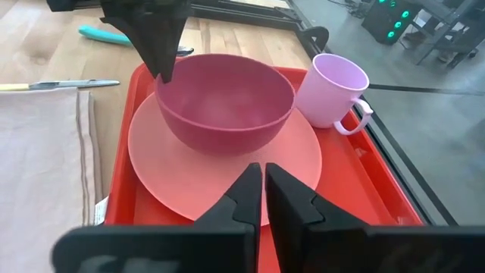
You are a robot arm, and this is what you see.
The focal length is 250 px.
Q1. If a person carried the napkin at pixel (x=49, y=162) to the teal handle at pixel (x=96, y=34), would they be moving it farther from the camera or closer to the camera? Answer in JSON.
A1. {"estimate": "farther"}

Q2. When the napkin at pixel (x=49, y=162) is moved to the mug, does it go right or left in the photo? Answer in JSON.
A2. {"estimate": "right"}

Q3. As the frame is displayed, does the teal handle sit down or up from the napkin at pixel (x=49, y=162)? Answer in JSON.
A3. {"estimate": "up"}

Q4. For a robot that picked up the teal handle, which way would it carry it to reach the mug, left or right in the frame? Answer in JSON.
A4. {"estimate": "right"}

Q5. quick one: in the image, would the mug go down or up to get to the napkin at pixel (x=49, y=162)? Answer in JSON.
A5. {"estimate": "down"}

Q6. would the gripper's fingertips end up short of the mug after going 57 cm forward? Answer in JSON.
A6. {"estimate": false}

